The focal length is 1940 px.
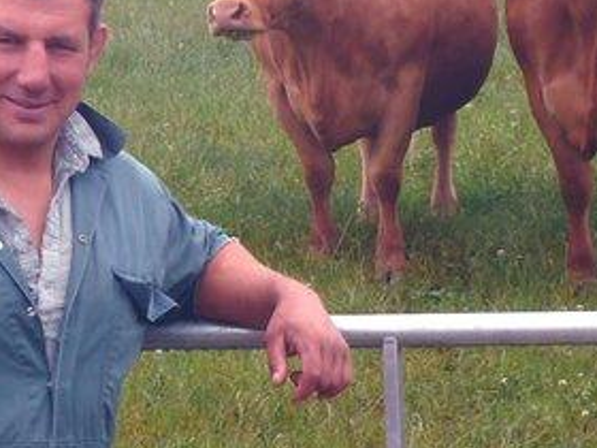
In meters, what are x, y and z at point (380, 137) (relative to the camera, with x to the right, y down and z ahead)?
(0.34, -0.36, 8.01)

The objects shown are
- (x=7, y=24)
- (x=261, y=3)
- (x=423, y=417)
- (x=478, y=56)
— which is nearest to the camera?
(x=7, y=24)

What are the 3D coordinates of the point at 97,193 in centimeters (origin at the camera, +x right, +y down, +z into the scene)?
(-32, -5, 310)

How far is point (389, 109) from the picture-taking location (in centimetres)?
801

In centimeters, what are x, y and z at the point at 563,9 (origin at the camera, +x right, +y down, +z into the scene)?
(104, -84, 756)

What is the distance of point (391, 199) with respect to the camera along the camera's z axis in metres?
7.98

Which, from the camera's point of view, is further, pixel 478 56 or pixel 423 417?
pixel 478 56

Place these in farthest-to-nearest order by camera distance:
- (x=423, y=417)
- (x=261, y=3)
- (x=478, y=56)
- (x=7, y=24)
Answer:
(x=478, y=56) → (x=261, y=3) → (x=423, y=417) → (x=7, y=24)

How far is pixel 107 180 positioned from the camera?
10.3ft

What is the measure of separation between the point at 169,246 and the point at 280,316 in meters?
0.23

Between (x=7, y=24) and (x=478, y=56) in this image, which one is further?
(x=478, y=56)

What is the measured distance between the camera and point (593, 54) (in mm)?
7502

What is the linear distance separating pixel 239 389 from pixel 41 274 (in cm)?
319

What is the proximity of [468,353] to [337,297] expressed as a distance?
96cm

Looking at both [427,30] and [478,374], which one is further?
[427,30]

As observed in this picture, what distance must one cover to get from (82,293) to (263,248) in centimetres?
511

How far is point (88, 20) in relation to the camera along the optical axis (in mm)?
3050

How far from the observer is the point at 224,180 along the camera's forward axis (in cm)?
909

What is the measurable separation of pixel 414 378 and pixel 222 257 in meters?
3.00

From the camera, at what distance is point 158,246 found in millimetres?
3174

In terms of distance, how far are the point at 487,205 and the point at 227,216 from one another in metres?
1.19

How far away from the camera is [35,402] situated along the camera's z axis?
289 centimetres

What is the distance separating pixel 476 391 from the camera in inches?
241
